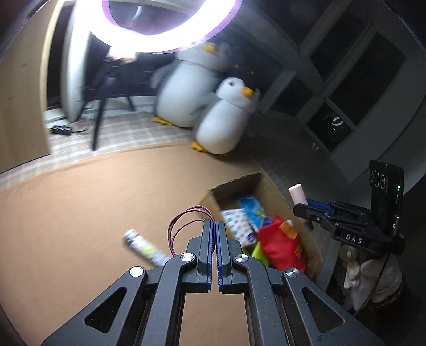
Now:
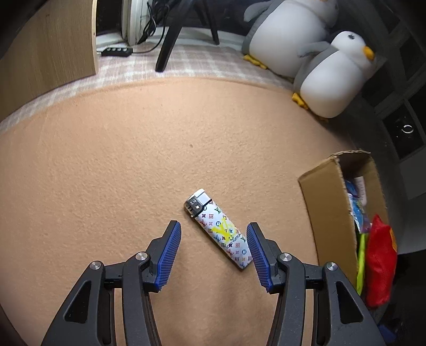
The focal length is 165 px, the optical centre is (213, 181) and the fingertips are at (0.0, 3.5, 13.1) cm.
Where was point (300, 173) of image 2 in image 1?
[194, 206]
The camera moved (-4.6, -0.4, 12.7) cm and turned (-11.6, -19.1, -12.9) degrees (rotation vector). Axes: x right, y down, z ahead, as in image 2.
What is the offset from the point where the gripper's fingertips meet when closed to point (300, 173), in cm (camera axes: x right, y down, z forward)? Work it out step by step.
Match in image 1: (194, 206)
Lens distortion: too large to triangulate
Depth by eye ≈ 21.3 cm
Right of the camera ≈ 12.5 cm
Down from the camera ≈ -1.1 cm
Offset = (right, down, depth) - fingertips = (12.5, -1.1, 21.3) - (0.0, 3.5, 13.1) = (12.5, -4.6, 8.2) cm
Between the fingers? no
